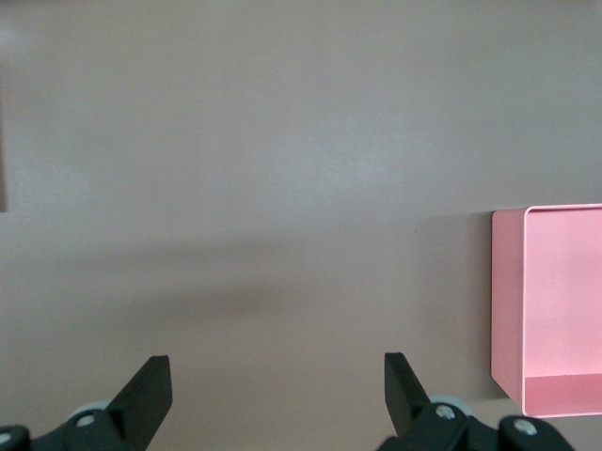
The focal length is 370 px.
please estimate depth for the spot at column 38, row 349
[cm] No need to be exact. about 60 cm
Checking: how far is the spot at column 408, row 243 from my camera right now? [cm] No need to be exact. about 62 cm
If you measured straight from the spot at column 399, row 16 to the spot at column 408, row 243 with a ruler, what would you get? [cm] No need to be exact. about 37 cm
